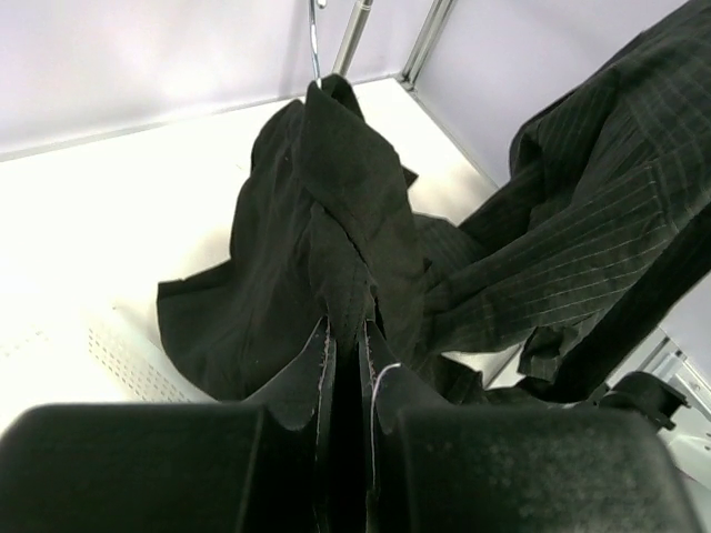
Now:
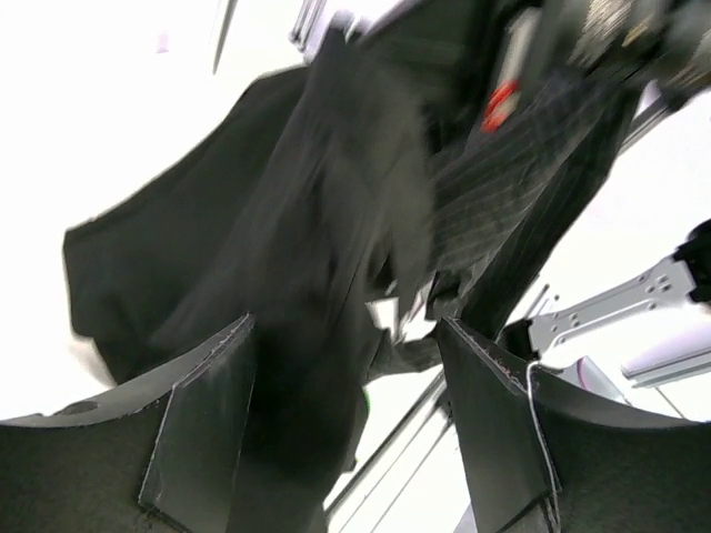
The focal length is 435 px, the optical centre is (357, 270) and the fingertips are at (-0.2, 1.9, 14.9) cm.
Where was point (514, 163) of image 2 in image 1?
[633, 216]
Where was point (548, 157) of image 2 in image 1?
[675, 210]
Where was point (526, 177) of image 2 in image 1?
[647, 231]
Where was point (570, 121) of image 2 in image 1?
[704, 173]
